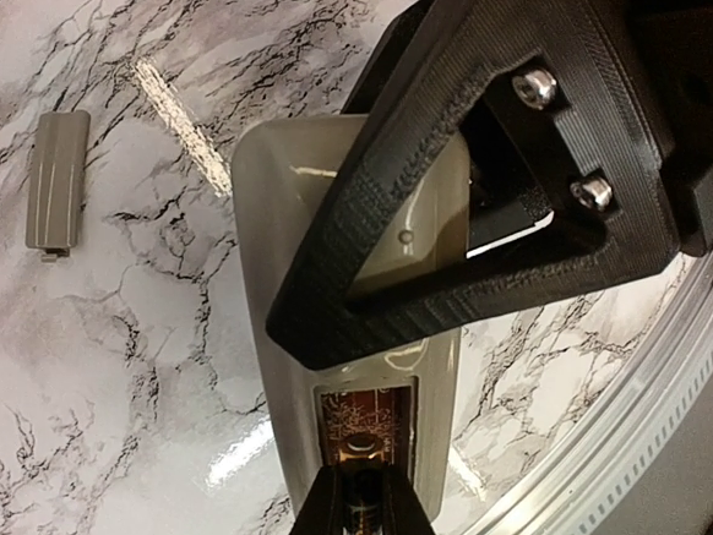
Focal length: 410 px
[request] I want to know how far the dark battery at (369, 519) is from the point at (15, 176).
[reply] 180 mm
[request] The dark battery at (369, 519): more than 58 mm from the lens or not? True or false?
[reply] true
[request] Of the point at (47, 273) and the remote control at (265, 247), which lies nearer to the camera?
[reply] the remote control at (265, 247)
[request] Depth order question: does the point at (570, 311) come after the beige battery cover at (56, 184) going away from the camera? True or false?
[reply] true
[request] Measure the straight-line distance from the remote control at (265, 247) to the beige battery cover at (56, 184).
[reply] 115 mm
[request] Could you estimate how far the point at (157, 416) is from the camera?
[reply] 156 mm
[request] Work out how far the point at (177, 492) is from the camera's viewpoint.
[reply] 161 mm
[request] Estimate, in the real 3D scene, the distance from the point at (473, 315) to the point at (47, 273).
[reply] 162 mm
